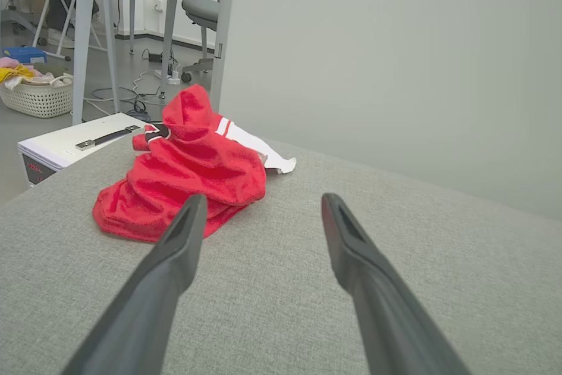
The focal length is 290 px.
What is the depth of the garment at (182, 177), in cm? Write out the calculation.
Real span ≈ 13.5 cm
Edges: (117, 234), (228, 138)
Span in the image = √((228 - 117)² + (234 - 138)²) = 147 px
Distance = focal length · real span / span in the image = 290 · 13.5 / 147 = 26.6 cm
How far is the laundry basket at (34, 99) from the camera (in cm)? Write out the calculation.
Real span ≈ 12.2 cm
Edges: (34, 116), (35, 85)
Span in the image = √((35 - 34)² + (116 - 85)²) = 31 px
Distance = focal length · real span / span in the image = 290 · 12.2 / 31 = 114.1 cm
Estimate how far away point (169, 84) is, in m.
1.877
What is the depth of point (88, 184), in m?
0.331
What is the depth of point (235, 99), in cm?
76.0
